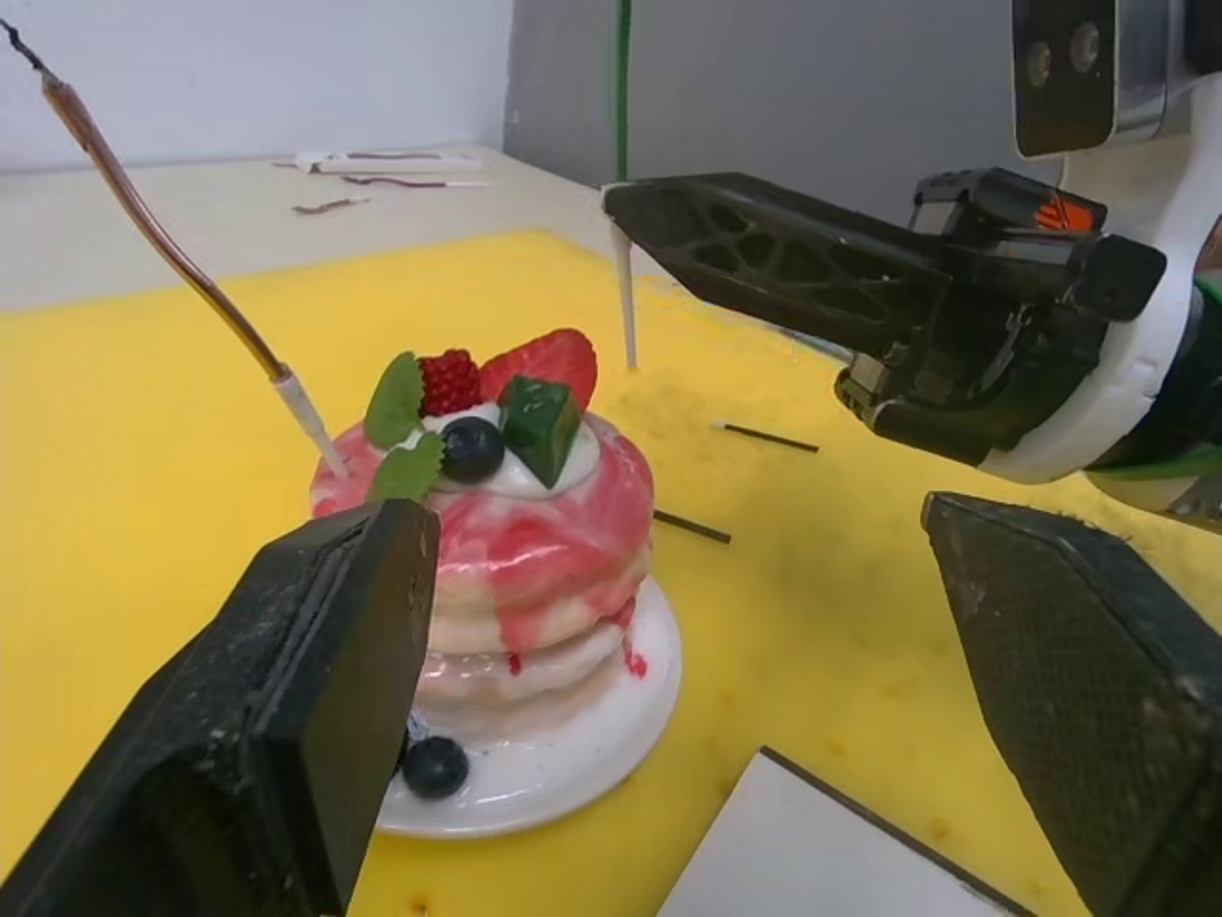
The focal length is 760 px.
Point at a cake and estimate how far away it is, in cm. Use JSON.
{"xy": [541, 491], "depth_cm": 16.3}
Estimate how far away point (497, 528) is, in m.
0.158
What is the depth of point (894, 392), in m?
0.164
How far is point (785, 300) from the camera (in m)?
0.165
